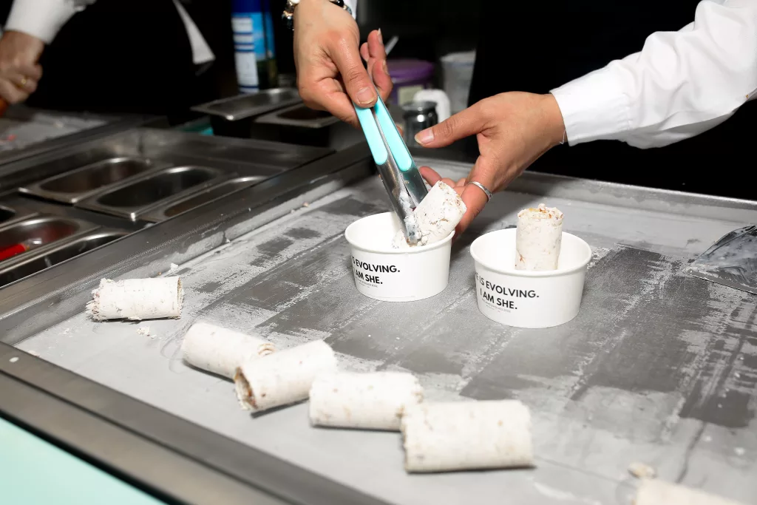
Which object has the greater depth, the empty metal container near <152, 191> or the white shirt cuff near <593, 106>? The empty metal container
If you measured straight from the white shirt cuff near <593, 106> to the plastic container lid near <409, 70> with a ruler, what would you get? About 52.9 centimeters
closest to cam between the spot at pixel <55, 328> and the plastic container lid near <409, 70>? The spot at pixel <55, 328>
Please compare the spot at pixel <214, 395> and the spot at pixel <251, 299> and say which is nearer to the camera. The spot at pixel <214, 395>
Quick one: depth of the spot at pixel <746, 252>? About 81.6 centimeters
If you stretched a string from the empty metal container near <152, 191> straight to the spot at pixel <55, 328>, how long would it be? About 33.6 centimeters
